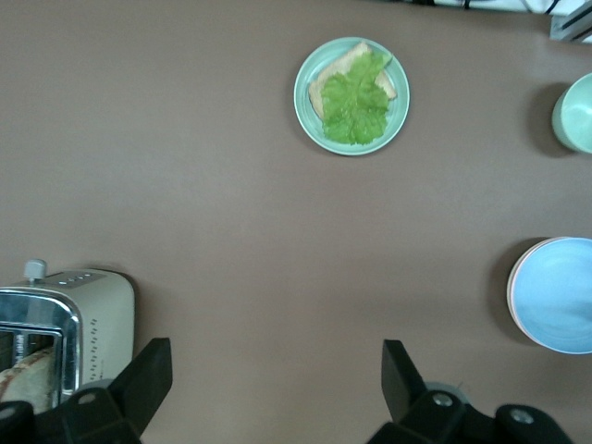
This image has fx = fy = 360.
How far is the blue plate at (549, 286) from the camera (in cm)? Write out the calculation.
Actual size ≈ 19.2 cm
Opposite edges: (549, 240), (549, 348)
Apparent size = 348 - 240 = 108 px
Depth = focal length · actual size / apparent size = 360 · 19.2 / 108 = 64.0 cm
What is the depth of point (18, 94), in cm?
62.6
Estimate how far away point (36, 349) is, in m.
0.479
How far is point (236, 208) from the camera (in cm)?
64.0
